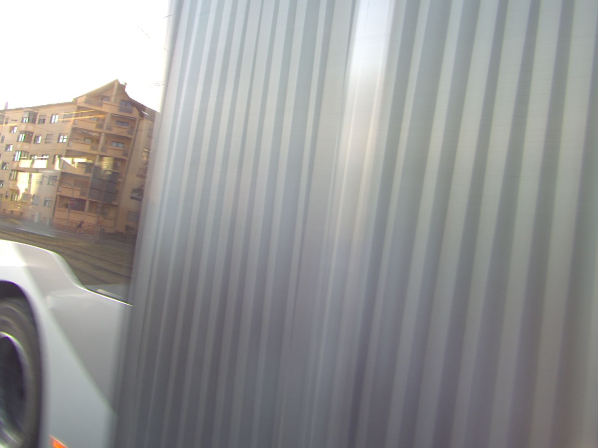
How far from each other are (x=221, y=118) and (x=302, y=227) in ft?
1.50

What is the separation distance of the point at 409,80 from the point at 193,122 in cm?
71

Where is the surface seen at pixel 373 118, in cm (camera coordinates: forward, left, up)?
(111, -22, 30)

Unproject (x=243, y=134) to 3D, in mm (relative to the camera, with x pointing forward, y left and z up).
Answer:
(1269, 192, 295)

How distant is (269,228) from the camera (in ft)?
3.88

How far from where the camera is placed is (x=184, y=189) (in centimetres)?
142

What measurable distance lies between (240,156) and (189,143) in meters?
0.18

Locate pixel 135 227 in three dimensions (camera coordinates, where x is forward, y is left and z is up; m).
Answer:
(1.43, 0.65, -0.01)

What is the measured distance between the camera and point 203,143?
53.4 inches

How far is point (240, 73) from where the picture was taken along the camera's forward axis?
1.20 metres

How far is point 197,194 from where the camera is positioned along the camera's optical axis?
49.8 inches

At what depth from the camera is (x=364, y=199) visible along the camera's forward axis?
3.36 ft

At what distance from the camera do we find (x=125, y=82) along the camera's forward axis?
5.03 feet

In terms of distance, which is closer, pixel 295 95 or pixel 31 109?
pixel 295 95

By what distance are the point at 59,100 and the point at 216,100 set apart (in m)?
4.05

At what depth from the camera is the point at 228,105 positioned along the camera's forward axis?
131 centimetres

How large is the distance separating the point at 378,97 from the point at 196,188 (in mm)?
652

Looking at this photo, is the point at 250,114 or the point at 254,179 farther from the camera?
the point at 254,179

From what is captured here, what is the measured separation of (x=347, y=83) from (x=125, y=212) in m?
0.97

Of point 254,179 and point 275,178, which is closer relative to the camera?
point 275,178

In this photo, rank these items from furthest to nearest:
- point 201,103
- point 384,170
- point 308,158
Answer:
point 201,103 → point 308,158 → point 384,170

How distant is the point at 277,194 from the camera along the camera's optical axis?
1.27m

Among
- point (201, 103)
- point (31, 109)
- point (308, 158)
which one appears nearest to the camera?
point (308, 158)
